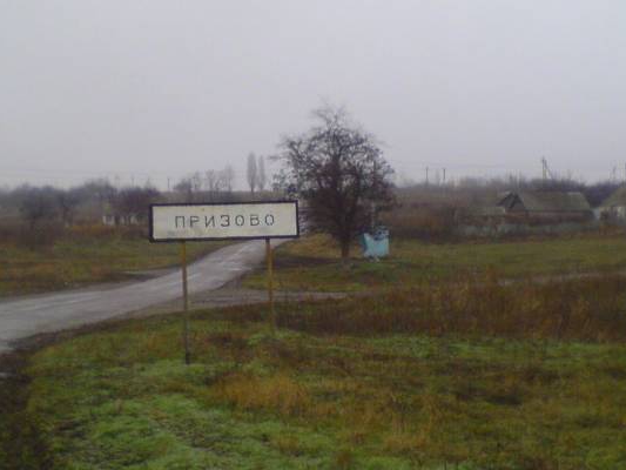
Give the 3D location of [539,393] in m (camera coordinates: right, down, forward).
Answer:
(2.59, 1.81, 10.45)

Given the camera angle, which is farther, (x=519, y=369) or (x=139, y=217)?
(x=139, y=217)

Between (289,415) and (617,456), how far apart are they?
2.96 meters

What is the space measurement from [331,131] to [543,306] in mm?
18189

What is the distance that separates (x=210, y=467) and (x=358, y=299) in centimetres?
1700

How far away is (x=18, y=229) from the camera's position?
193 feet

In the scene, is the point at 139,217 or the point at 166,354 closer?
the point at 166,354

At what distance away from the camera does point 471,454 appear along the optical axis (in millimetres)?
7124

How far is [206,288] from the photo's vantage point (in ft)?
104

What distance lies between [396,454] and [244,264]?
130 ft

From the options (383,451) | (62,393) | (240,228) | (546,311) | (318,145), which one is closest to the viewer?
(383,451)

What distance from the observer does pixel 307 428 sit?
803 cm

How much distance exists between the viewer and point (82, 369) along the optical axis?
12175mm

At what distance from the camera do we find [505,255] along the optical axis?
4670cm

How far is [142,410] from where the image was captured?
29.1ft

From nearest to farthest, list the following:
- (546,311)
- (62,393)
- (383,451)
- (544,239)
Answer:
(383,451) → (62,393) → (546,311) → (544,239)

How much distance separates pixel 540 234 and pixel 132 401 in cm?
6556

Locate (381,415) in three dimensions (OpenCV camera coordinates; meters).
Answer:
(0.64, 1.71, 8.62)

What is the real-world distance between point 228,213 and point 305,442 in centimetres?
598

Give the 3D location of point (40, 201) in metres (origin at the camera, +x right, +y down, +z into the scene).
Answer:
(-19.35, -2.38, 63.63)

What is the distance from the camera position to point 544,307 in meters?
19.6

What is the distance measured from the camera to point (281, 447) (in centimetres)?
727

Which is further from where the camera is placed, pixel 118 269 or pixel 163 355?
pixel 118 269
